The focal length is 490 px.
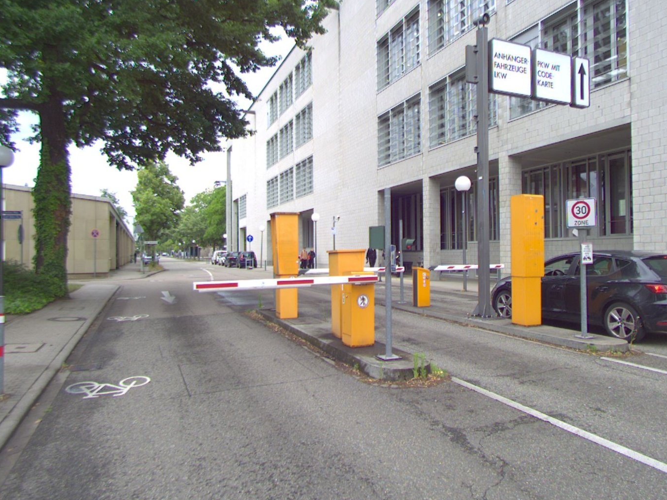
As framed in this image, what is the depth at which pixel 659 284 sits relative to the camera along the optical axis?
7.21 m

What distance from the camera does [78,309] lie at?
1299cm

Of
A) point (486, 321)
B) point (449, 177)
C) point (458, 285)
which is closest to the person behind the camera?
point (486, 321)

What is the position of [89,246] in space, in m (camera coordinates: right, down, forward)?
(-15.69, -0.21, 31.64)

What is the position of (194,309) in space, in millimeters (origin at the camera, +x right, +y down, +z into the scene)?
(-3599, 1479, 12799)

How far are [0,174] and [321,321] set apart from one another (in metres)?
9.00

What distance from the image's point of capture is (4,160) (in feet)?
39.5

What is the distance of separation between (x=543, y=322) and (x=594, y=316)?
4.93 ft

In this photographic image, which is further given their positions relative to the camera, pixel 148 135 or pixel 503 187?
pixel 148 135

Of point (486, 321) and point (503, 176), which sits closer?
point (486, 321)

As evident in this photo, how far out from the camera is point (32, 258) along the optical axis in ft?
49.2

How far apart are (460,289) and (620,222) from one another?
6.55 meters

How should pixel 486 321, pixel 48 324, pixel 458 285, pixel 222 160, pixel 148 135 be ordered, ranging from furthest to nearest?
1. pixel 222 160
2. pixel 148 135
3. pixel 458 285
4. pixel 48 324
5. pixel 486 321

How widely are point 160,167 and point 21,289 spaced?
119ft

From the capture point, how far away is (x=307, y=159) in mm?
39727

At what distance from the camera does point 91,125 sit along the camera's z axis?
63.5 ft

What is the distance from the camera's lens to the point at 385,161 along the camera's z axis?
27758mm

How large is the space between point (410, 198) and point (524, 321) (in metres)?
22.6

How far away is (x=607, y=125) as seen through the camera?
45.5 feet

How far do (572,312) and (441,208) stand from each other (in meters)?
19.1

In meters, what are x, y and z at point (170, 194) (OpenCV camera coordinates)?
(-15.80, -5.23, 47.62)

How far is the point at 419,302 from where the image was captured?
11.5 m

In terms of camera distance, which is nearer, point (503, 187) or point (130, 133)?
point (503, 187)
